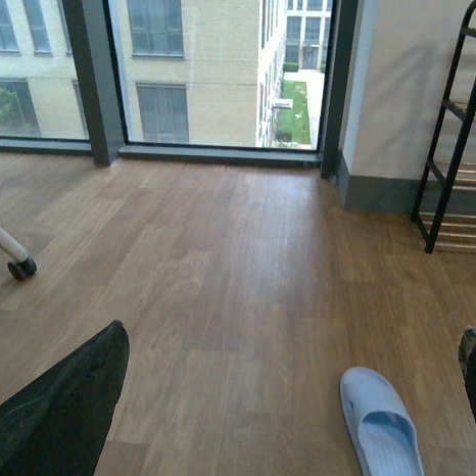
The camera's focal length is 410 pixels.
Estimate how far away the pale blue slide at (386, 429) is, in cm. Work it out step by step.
Actual size ≈ 9.1 cm
Opposite edges: (352, 439), (411, 422)
Size in pixels = sqrt((411 - 352)^2 + (439 - 422)^2) = 61 px
Depth = focal length * actual size / size in pixels = 410 * 9.1 / 61 = 61.2 cm
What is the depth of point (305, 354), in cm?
75.1
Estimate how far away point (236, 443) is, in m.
0.61
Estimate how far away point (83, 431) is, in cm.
8.0
